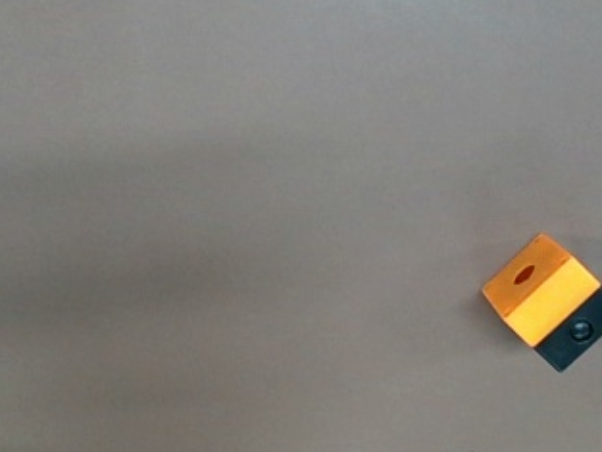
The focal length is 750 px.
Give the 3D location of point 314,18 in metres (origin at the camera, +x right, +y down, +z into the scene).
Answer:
(0.010, -0.166, 0.589)

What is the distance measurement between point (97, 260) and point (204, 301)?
99 millimetres

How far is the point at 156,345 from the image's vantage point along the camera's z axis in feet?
2.154

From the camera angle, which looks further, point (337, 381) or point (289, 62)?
point (337, 381)

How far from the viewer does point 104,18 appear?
0.587m

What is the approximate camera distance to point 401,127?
61.1 centimetres

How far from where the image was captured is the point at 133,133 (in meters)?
0.610

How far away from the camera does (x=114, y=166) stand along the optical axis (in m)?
0.617

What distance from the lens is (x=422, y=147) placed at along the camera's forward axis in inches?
24.19

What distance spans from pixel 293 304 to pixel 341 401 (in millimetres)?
100

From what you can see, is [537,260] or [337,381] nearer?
[537,260]

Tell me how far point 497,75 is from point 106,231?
0.348 meters

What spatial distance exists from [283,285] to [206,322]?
75 mm

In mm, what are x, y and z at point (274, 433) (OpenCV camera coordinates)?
(-25, 187, 679)

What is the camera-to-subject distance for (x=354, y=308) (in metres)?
0.649

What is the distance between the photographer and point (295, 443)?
0.681m

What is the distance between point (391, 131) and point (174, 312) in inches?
9.54

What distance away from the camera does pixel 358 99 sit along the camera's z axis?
60.5 centimetres

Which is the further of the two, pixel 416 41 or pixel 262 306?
pixel 262 306

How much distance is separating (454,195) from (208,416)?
0.961ft

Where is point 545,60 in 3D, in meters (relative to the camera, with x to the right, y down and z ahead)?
(0.195, -0.133, 0.598)
